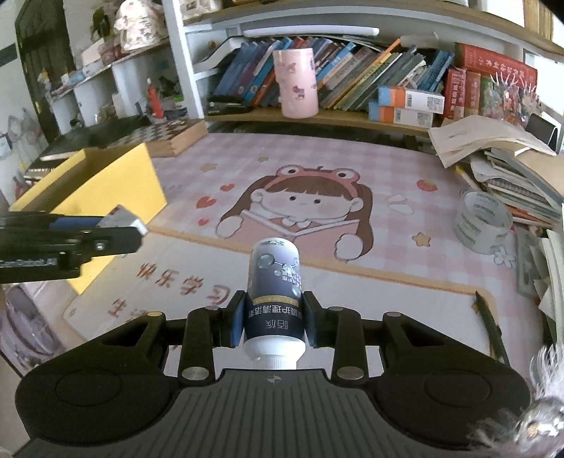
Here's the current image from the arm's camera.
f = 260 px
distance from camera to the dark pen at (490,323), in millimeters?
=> ~180 mm
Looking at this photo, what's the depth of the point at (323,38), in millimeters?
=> ~462 mm
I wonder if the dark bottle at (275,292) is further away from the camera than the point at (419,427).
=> yes
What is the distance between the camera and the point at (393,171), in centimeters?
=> ~40.8 cm
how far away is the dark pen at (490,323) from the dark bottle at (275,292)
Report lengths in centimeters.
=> ~23.0 cm
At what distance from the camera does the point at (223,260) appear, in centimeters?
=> ~30.3 cm
